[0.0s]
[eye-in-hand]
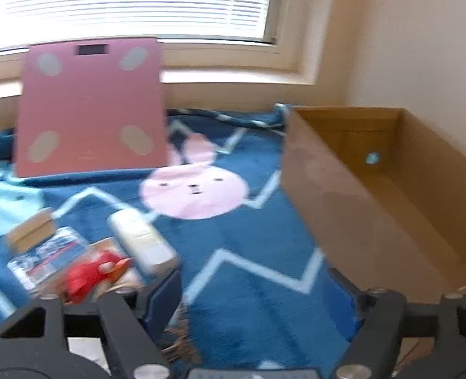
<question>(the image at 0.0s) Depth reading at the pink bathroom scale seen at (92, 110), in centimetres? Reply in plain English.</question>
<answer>I'd say 52.9 centimeters.</answer>
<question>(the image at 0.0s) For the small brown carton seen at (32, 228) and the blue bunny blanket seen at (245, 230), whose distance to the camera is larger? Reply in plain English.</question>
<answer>The blue bunny blanket is further away.</answer>
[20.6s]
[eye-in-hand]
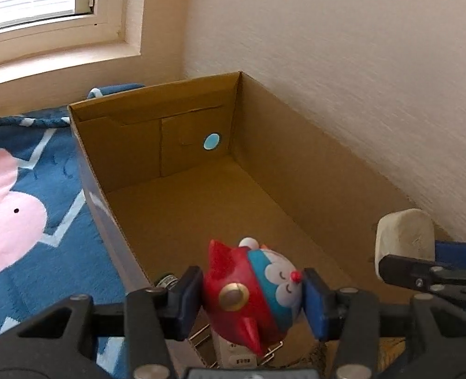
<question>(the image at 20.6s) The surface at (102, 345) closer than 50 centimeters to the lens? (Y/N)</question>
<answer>Y</answer>
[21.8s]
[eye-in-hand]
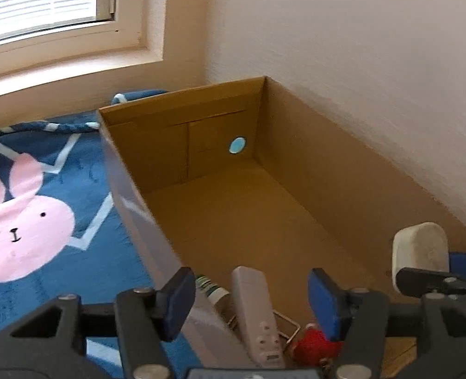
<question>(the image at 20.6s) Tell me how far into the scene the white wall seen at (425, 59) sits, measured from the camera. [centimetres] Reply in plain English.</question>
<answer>26.4 centimeters or so.</answer>
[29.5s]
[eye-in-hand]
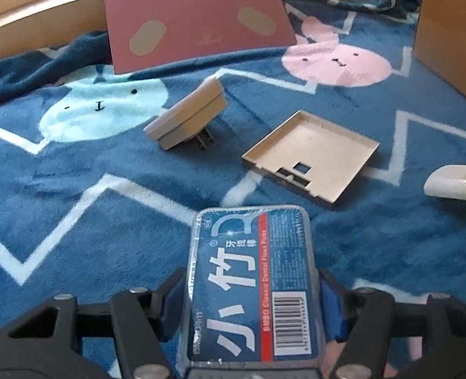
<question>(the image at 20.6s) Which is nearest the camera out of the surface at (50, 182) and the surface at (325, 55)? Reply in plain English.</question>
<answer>Looks like the surface at (325, 55).</answer>
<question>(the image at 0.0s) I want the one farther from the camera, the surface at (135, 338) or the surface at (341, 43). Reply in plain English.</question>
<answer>The surface at (341, 43) is deeper.</answer>
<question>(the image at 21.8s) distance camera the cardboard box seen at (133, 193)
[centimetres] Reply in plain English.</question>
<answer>Roughly 24.9 centimeters from the viewpoint.</answer>
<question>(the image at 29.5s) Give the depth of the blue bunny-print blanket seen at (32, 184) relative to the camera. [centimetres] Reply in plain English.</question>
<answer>That's 28.2 centimeters.</answer>
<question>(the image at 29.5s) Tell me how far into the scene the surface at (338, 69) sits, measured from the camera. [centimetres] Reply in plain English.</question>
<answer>I'd say 40.5 centimeters.</answer>
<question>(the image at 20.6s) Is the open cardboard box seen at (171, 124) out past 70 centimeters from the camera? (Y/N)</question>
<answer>N</answer>
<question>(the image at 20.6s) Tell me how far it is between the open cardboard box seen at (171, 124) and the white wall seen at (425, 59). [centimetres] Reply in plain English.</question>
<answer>I'd say 28.1 centimeters.</answer>
